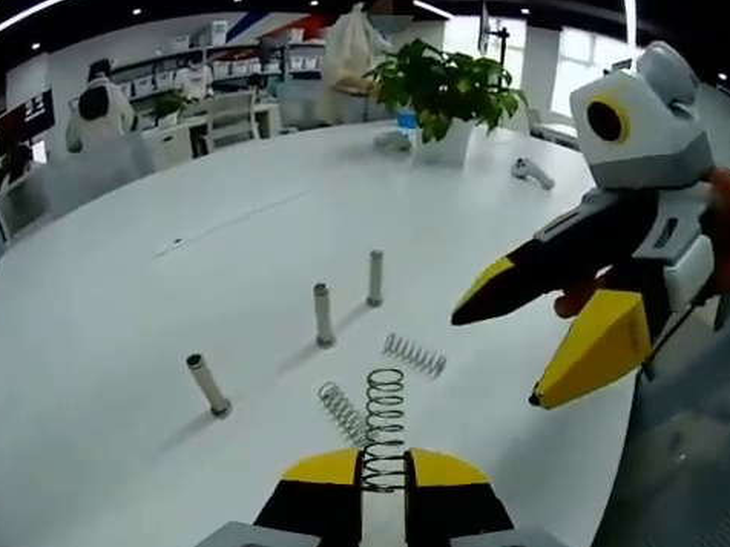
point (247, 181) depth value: 66.1 cm
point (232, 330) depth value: 28.4 cm
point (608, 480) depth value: 14.9 cm
